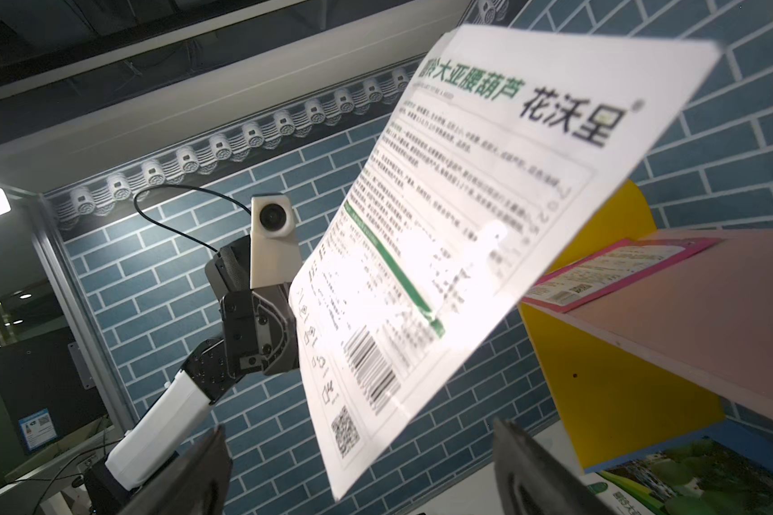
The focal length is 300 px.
distance from fingertips to the white seed bag at [455, 242]:
2.6 inches
the barcode at [373, 370] lateral position vs fingertips:
0.3 inches right
end effector to the barcode at [373, 370] axial:
1.0 inches
